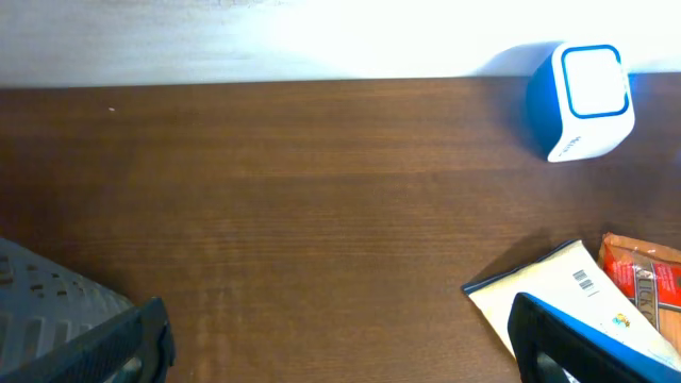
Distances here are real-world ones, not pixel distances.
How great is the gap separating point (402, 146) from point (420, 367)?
256 mm

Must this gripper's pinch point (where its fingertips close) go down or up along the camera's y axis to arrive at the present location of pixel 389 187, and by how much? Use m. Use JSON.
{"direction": "up", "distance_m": 0.040}

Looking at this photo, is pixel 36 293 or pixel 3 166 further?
pixel 3 166

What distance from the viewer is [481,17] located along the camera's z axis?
0.402 m

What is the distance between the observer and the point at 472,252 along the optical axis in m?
0.391

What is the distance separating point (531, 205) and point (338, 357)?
11.19 inches

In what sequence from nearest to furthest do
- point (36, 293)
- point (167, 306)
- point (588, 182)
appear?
point (36, 293)
point (167, 306)
point (588, 182)

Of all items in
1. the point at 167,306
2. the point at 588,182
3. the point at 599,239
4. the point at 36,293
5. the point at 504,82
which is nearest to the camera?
the point at 36,293

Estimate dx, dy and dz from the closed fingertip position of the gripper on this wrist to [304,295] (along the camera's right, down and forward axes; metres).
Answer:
(-0.039, 0.077, 0.276)

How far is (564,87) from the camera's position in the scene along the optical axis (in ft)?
1.297

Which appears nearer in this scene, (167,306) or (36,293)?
(36,293)

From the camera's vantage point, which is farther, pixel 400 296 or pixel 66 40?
pixel 66 40

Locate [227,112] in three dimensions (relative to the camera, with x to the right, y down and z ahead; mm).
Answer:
(-155, -108, 465)

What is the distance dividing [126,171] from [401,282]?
36.1 centimetres

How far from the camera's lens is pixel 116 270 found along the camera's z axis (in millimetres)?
380

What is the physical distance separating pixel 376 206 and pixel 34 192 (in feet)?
1.365

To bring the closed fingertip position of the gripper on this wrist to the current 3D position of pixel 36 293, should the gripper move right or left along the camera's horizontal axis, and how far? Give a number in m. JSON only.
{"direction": "left", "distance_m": 0.185}

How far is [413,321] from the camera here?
36.1cm

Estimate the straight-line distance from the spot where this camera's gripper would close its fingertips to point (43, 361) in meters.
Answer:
0.063

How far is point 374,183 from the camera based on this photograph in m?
0.424

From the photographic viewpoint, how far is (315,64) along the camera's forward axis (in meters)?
0.463

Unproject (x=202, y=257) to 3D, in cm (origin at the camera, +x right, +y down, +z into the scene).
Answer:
(-15.7, 7.3, 38.6)

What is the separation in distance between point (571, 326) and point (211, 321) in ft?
1.175

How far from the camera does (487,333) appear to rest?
14.05 inches

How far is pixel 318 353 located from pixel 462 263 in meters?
0.183

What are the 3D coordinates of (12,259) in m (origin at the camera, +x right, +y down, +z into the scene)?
(-0.198, 0.040, 0.206)

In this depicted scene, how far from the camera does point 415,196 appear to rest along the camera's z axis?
16.47 inches
